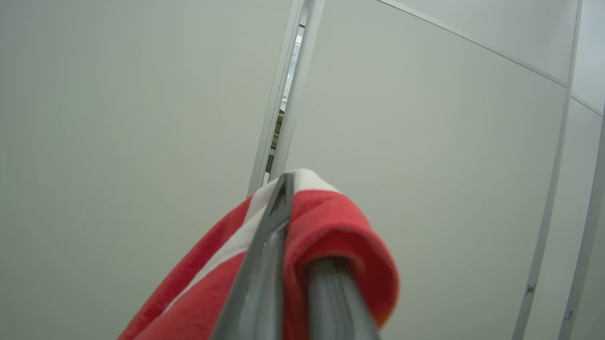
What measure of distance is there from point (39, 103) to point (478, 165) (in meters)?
1.169

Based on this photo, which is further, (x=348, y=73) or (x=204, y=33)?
(x=348, y=73)

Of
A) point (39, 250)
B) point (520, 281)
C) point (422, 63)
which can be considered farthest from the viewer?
point (520, 281)

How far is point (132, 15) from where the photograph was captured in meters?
0.493

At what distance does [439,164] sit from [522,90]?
0.432m

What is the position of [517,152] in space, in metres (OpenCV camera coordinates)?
(0.748, -0.059, 0.815)

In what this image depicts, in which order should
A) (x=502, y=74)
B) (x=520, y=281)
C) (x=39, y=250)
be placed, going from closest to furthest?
(x=39, y=250)
(x=502, y=74)
(x=520, y=281)

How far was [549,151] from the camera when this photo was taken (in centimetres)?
85.8

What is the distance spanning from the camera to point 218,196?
0.576 metres

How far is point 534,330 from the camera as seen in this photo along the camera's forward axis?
0.763 meters

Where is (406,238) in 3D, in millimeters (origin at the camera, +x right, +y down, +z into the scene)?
(314, 209, 726)

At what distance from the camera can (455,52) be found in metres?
0.716

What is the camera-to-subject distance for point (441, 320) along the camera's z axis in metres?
0.789

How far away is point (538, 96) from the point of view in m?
0.825

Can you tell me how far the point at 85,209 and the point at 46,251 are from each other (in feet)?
0.401

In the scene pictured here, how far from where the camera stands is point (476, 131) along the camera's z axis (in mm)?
758

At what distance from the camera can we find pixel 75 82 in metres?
0.471

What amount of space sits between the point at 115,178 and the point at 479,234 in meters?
1.068

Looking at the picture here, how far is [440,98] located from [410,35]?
0.202m

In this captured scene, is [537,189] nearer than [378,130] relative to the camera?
No

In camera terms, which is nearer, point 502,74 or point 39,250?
point 39,250

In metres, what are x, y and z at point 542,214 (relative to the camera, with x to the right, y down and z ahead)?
(0.904, 0.169, 0.871)

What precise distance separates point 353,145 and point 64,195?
0.683 m
